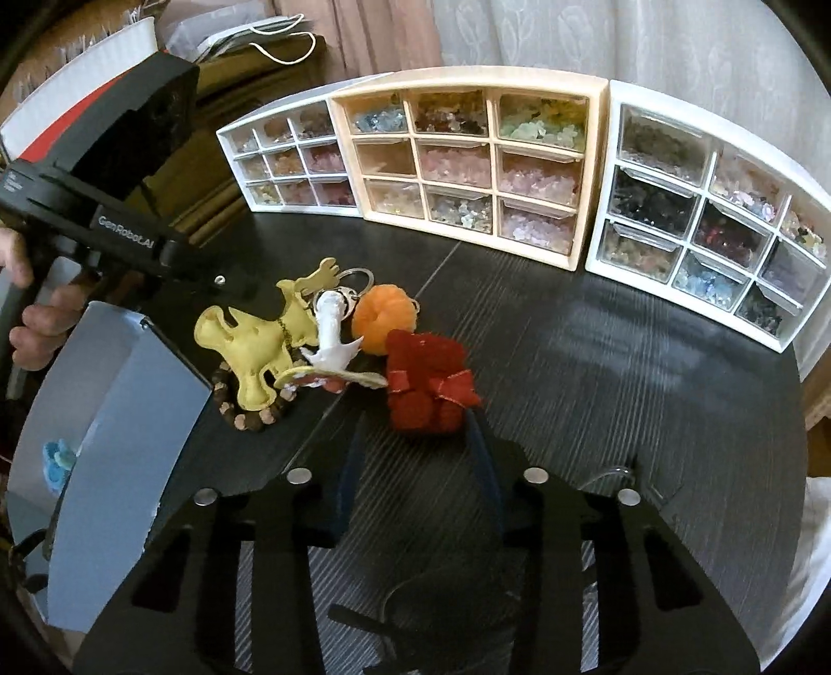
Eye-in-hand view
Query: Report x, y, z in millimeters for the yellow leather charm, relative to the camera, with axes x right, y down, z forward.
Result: (-84, 5, 151)
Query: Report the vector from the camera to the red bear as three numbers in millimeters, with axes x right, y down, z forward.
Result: (4, 20, 123)
